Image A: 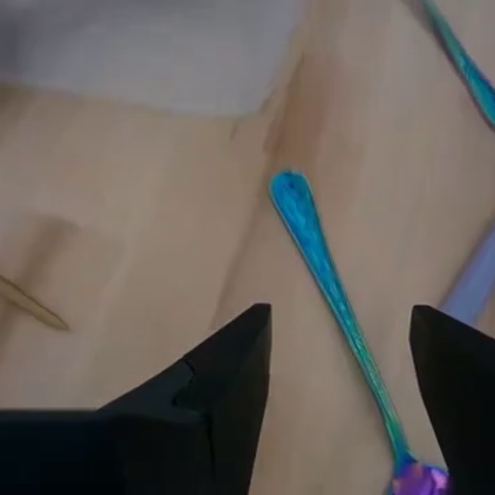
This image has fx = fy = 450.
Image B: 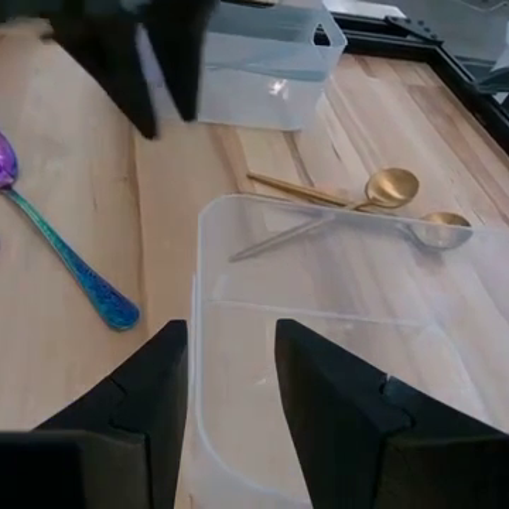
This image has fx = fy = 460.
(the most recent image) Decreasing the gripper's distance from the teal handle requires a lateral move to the left.
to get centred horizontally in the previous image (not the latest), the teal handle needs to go left.
